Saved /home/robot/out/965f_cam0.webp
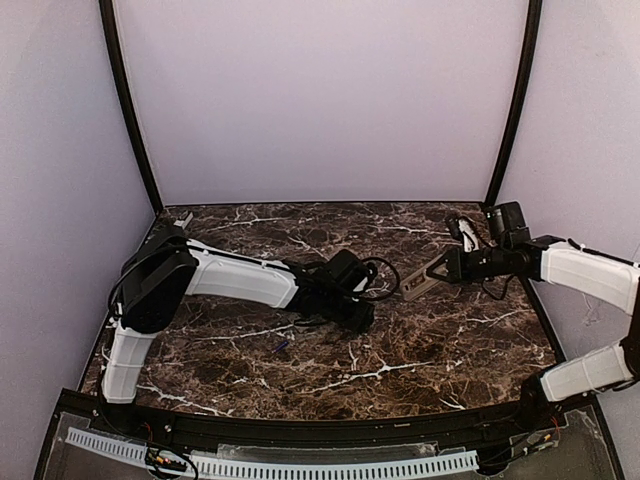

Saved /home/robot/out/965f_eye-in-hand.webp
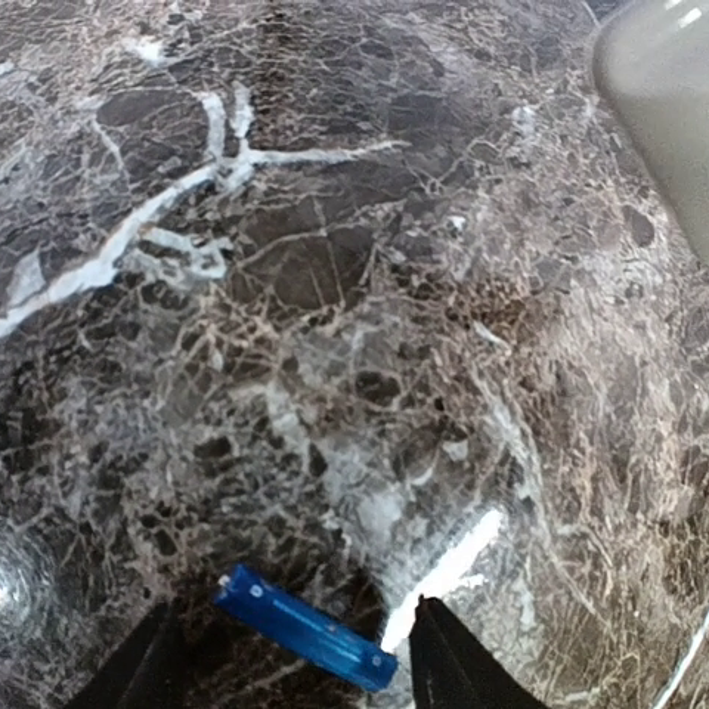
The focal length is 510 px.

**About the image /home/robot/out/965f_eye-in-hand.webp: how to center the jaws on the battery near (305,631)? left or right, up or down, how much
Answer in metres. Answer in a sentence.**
To center the battery near (305,631) on the tool axis, the gripper moves 0.001 metres right and 0.002 metres down.

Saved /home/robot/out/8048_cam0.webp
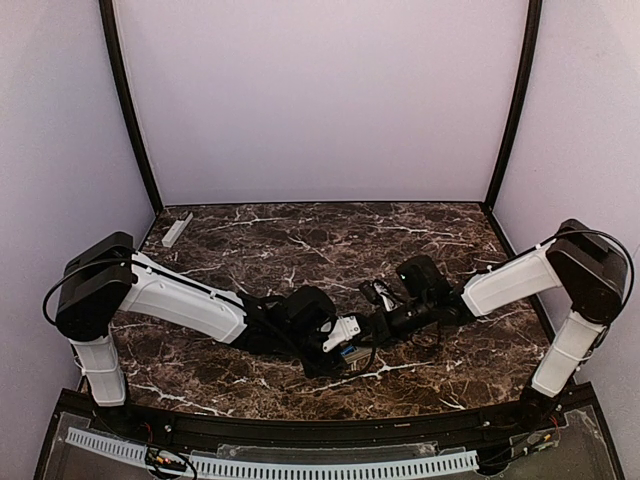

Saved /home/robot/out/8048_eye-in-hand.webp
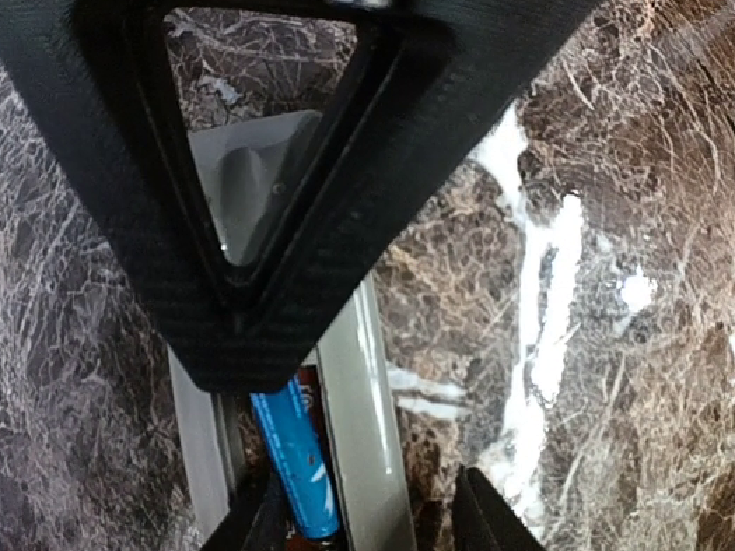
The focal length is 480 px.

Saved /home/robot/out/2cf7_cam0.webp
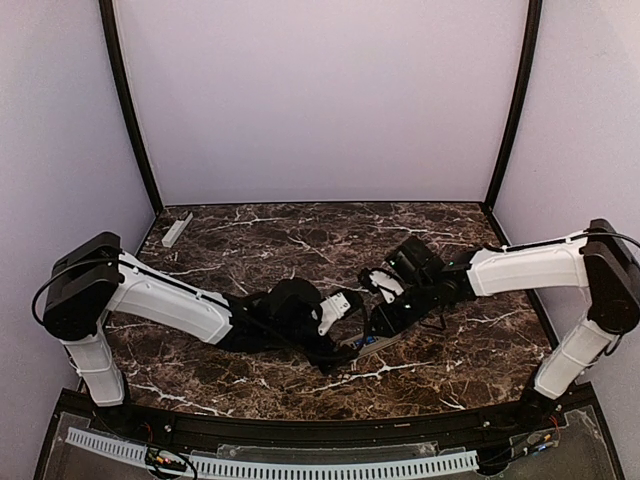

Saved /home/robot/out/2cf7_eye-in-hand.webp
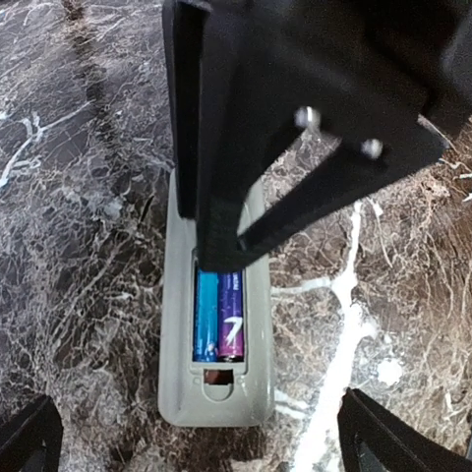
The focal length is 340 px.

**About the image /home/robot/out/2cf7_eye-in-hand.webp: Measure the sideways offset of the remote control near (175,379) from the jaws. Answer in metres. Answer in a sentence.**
The off-center distance of the remote control near (175,379) from the gripper centerline is 0.010 metres left.

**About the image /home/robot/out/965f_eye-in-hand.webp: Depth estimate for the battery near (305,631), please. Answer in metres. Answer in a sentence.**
Relative to the camera, the battery near (305,631) sits at a depth of 0.093 metres.

